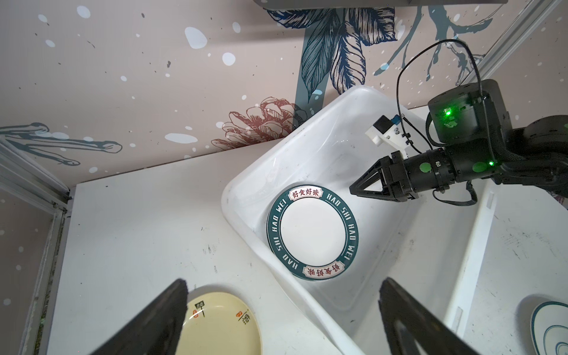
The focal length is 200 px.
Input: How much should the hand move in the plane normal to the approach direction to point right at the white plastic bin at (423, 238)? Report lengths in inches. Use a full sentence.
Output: The gripper should go 11 in to the right and 8 in down.
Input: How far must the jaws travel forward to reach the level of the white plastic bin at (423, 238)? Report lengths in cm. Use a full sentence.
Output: The forward offset of the white plastic bin at (423, 238) from the gripper's fingertips along the approach axis is 24 cm.
